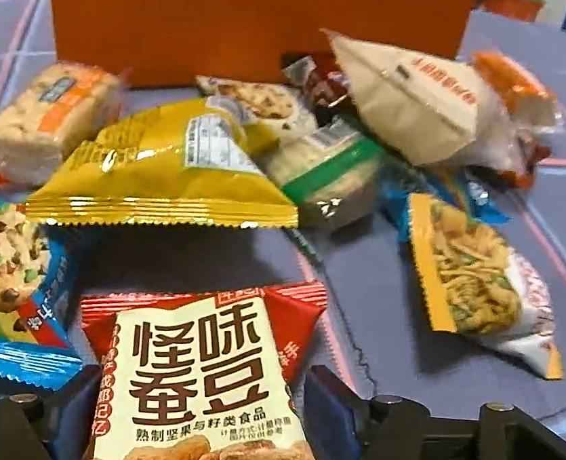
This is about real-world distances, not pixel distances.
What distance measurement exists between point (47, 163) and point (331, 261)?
134 mm

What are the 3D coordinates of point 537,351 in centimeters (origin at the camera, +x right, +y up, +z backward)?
(11.0, -4.9, -19.2)

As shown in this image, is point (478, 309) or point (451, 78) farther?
point (451, 78)

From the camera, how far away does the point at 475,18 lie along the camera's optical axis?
22.30 inches

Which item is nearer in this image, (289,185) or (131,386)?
(131,386)

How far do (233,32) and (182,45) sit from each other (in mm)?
33

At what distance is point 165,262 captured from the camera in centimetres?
20.6

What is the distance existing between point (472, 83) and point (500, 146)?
0.173 feet

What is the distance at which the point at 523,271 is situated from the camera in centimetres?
20.2

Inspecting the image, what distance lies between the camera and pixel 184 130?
185mm

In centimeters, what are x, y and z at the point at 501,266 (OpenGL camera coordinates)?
(9.3, -1.4, -20.0)

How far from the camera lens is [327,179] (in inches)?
8.82

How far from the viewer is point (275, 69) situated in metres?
0.323

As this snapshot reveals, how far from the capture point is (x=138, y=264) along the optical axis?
0.203m

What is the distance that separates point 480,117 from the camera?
0.656ft

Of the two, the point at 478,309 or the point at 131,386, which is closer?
the point at 131,386

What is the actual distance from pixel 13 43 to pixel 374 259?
32.1 centimetres

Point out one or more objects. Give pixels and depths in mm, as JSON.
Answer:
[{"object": "yellow packet", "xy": [159, 171], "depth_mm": 171}, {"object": "open orange box", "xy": [254, 9], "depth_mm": 287}]
